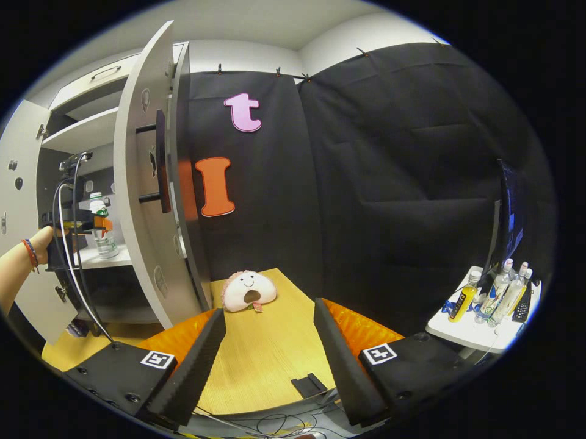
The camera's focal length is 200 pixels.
Q: By what amount is point x=341, y=261 deeper than the tabletop near x=263, y=347? Answer in a sentence.
A: It's 65.6 centimeters farther away.
Q: By what amount is point x=254, y=221 deeper than point x=175, y=285? Answer in a sentence.
A: It's 74.0 centimeters farther away.
Q: By what amount is point x=275, y=152 deeper than point x=287, y=347? Answer in a sentence.
A: It's 55.9 centimeters farther away.
Q: Estimate depth: point x=338, y=241. Tell me briefly.
A: Looks like 111.2 centimeters.
Q: What's the distance from my viewpoint to point x=304, y=109? Tell me briefly.
A: Approximately 109.2 centimeters.
